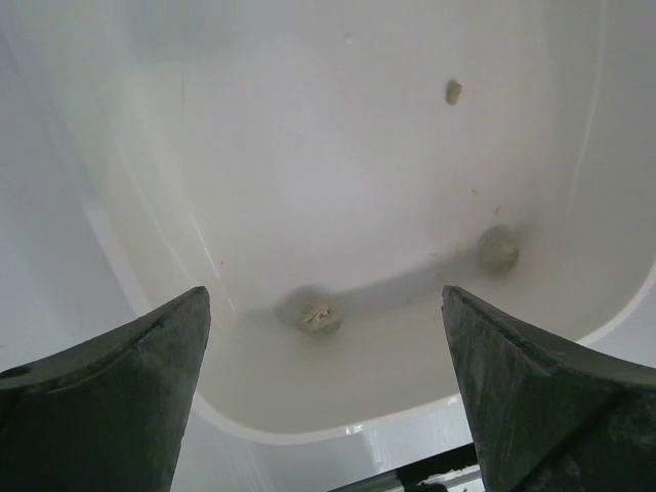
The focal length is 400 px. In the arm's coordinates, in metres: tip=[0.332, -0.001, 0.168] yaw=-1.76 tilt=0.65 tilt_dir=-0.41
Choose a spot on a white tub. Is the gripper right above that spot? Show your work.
White tub: pixel (277, 151)
Where the gripper would land: (293, 223)
Offset right in the image ≈ -0.009 m
Offset up in the image ≈ 0.051 m
Image right, in the arm's axes = (cos(yaw), sin(yaw)) = (cos(-1.76), sin(-1.76)) = (-0.188, -0.982)
Image up, in the arm's axes = (-sin(yaw), cos(yaw)) = (0.982, -0.188)
Move = offset right × image right + offset up × image up = -0.009 × (-0.188, -0.982) + 0.051 × (0.982, -0.188) = (0.052, -0.001) m
Target = tip + move = (0.332, -0.001) + (0.052, -0.001) = (0.384, -0.002) m
Distance to move = √(0.052² + (-0.001)²) = 0.052 m
Lined up (within 0.02 m)? 0.052 ≥ 0.02, so no
